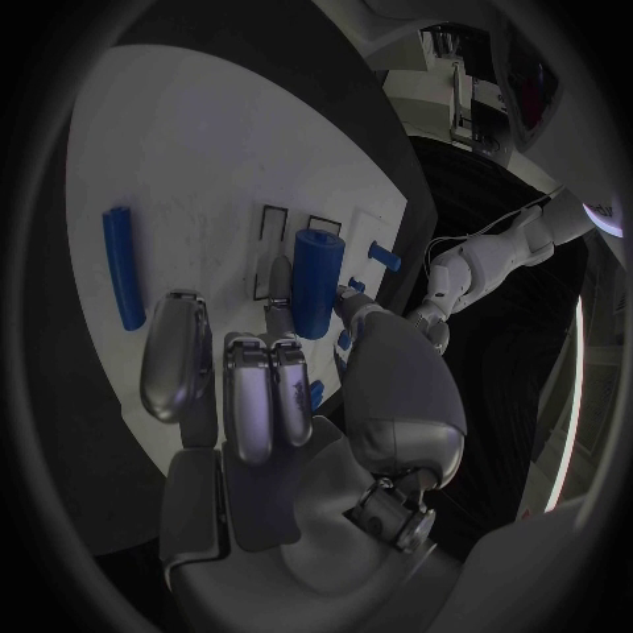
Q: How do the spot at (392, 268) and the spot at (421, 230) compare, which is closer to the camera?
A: the spot at (392, 268)
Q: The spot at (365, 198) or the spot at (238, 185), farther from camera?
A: the spot at (365, 198)
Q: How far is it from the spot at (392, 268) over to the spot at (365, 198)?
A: 3.1 in
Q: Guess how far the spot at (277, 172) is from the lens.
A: 4.2 in
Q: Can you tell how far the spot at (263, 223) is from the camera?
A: 4.2 in
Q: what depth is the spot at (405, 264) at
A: 17.0 in
